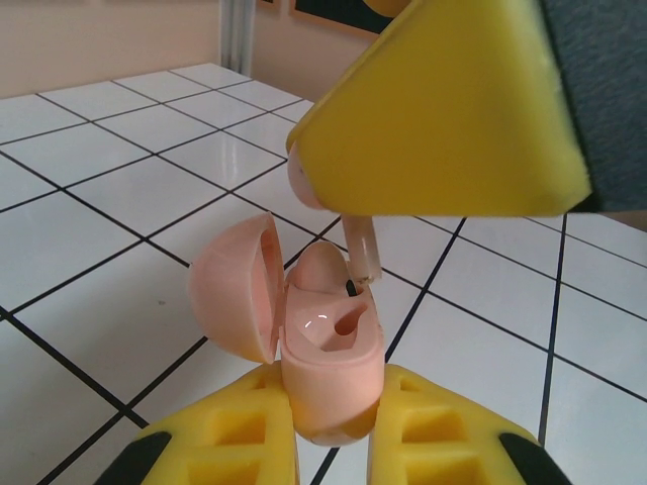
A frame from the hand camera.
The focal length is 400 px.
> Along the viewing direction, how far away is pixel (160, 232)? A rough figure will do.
approx. 13 in
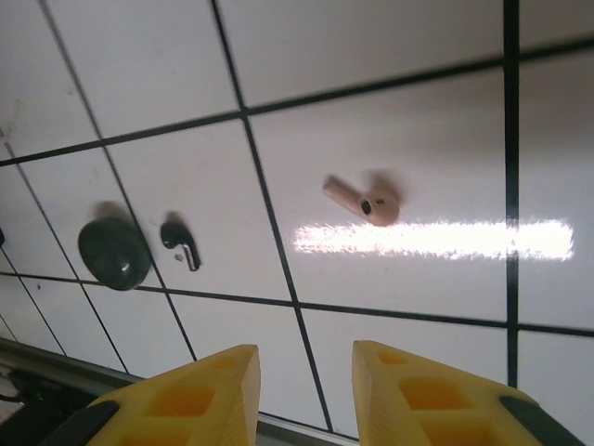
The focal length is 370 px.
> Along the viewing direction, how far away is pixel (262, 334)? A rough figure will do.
approx. 9 in
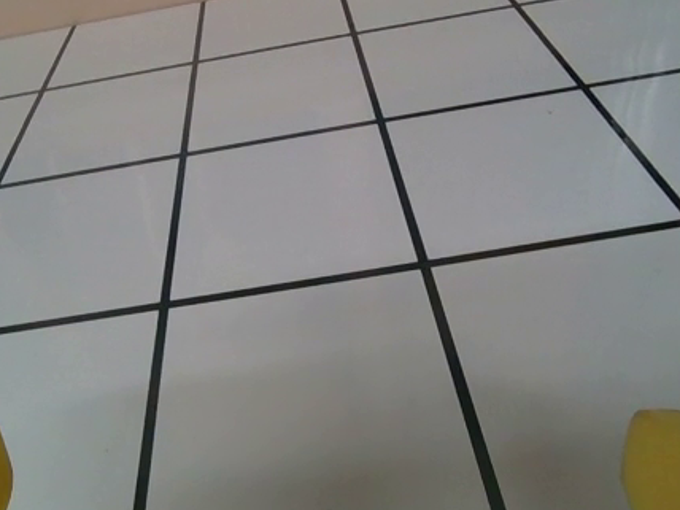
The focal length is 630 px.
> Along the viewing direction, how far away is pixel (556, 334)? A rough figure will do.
approx. 8 in
